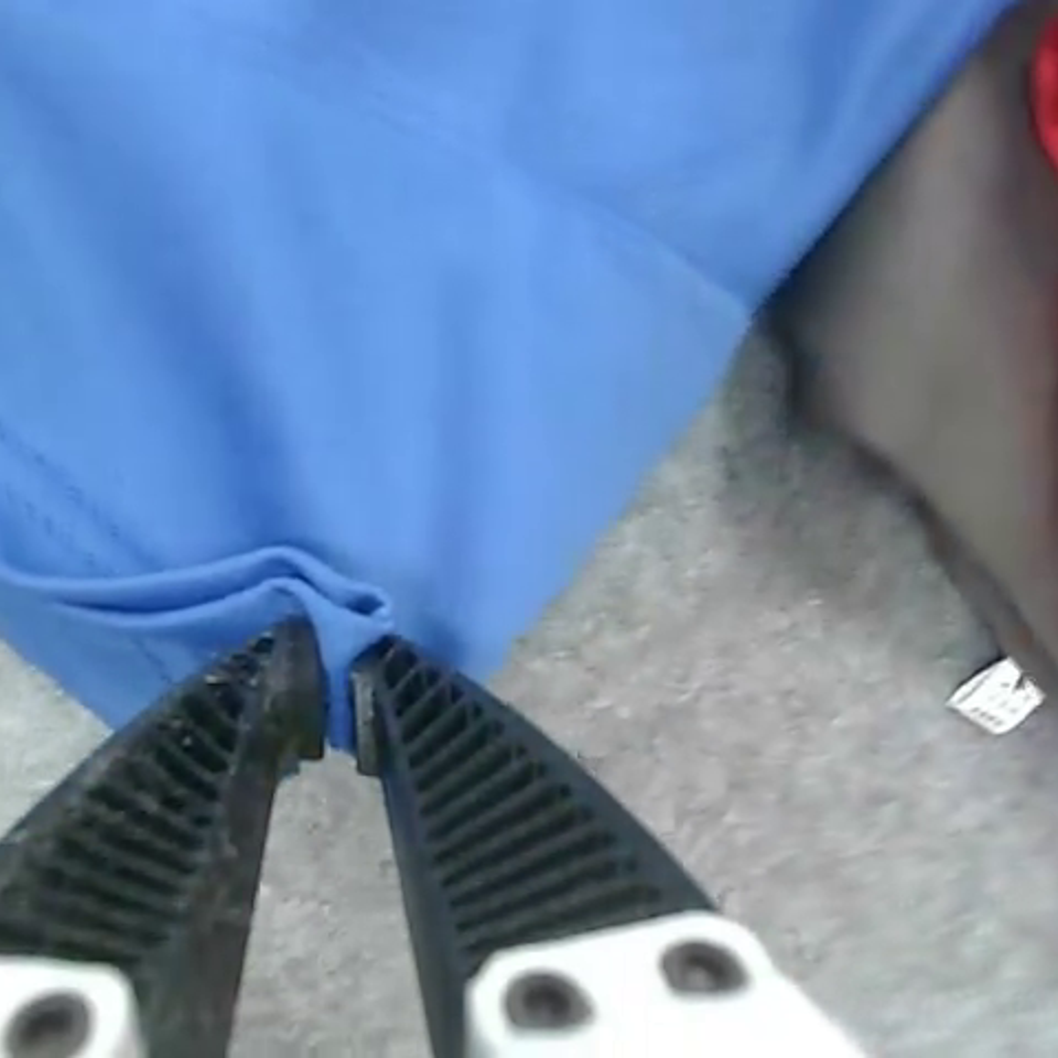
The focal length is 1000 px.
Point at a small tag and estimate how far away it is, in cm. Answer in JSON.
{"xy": [997, 697], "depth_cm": 19.7}
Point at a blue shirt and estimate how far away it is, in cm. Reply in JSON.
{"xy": [272, 289], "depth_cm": 13.6}
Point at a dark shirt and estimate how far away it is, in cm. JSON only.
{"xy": [931, 422], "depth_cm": 14.4}
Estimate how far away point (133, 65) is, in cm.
12.4
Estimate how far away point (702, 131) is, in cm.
14.6
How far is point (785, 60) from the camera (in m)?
0.145
